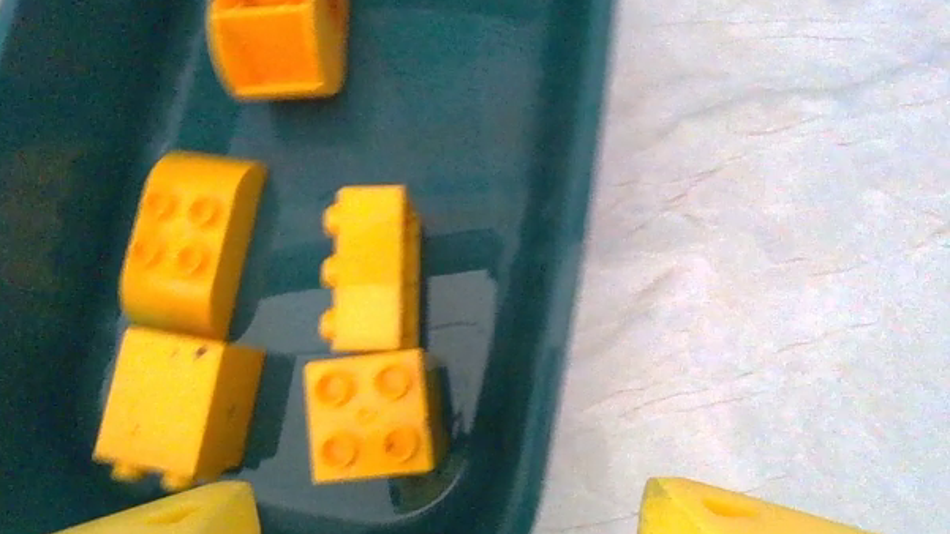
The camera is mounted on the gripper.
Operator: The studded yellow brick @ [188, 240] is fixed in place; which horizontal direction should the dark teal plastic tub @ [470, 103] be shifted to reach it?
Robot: left
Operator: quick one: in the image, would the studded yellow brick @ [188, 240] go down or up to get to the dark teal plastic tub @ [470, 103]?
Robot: up
